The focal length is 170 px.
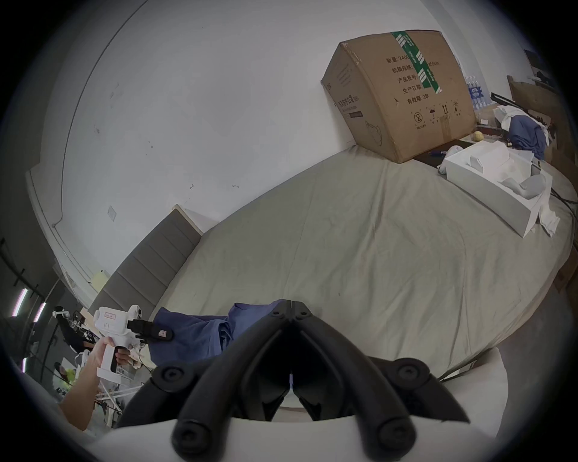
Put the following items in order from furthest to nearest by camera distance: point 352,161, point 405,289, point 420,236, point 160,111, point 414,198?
1. point 160,111
2. point 352,161
3. point 414,198
4. point 420,236
5. point 405,289

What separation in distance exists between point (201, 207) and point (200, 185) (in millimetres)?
211

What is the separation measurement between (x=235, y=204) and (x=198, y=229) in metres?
0.475

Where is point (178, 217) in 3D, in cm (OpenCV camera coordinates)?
(-96.2, -11.7, 129.9)

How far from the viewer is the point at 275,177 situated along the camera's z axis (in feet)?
3.929

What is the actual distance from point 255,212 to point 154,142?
1.140 meters

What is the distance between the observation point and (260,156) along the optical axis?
3.674ft

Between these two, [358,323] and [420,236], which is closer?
[358,323]

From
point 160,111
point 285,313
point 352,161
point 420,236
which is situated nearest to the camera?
point 285,313

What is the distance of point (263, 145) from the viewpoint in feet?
3.520

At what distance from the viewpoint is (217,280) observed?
1.968 ft

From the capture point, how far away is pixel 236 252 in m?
0.691

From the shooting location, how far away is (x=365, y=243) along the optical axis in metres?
0.351

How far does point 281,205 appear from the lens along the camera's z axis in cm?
82.6

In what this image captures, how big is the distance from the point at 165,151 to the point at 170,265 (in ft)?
3.038

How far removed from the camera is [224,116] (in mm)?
956

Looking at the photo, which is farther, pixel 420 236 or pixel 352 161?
pixel 352 161

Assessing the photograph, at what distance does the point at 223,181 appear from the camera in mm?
1229

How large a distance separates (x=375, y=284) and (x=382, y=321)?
0.071m

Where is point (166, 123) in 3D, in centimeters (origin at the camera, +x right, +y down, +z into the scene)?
(-96.5, -85.2, 94.4)

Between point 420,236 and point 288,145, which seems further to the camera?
point 288,145

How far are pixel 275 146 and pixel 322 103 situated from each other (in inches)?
17.10

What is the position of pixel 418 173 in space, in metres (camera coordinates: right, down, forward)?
(0.404, -0.180, 0.417)
